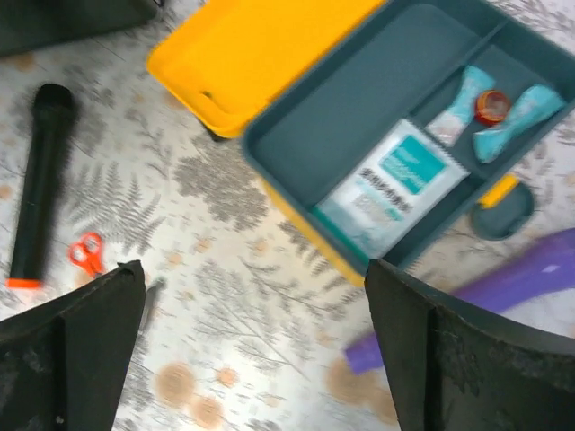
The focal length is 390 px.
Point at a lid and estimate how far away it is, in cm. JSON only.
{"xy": [498, 219], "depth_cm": 26.5}
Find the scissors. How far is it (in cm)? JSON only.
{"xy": [85, 250], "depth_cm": 43.8}
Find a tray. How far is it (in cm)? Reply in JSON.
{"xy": [386, 78], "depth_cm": 31.2}
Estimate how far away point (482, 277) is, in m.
0.341
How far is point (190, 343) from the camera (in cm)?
39.4
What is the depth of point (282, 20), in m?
0.377
